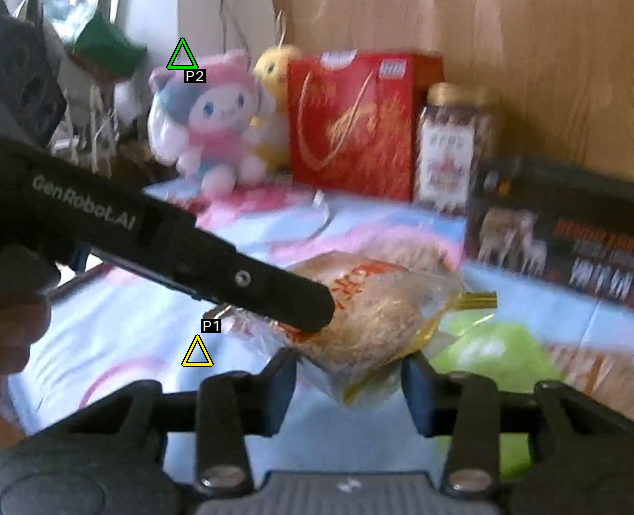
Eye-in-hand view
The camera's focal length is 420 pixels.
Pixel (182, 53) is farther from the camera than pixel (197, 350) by 50.5 centimetres.
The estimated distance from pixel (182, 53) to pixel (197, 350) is 71.7 centimetres.
